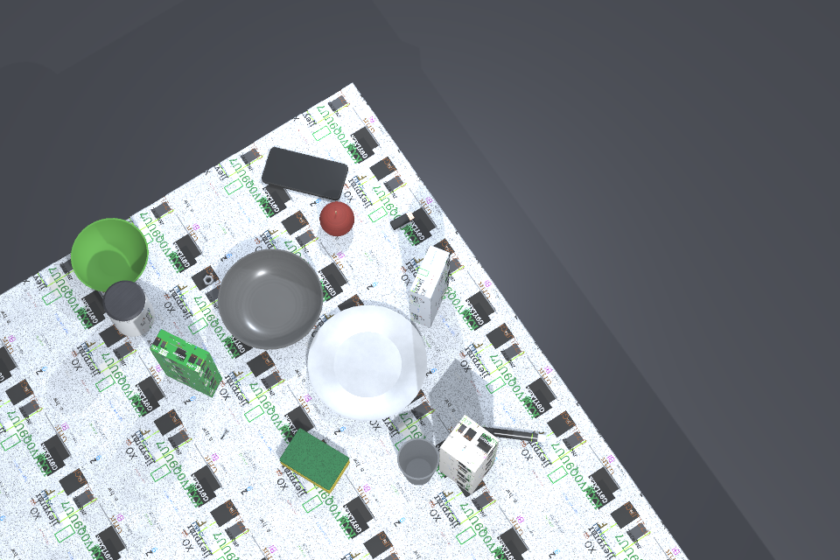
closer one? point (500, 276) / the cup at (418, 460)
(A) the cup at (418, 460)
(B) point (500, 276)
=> (A) the cup at (418, 460)
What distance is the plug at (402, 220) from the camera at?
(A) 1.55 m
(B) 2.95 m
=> (B) 2.95 m
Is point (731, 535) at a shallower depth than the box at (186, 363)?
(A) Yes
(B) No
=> (B) No
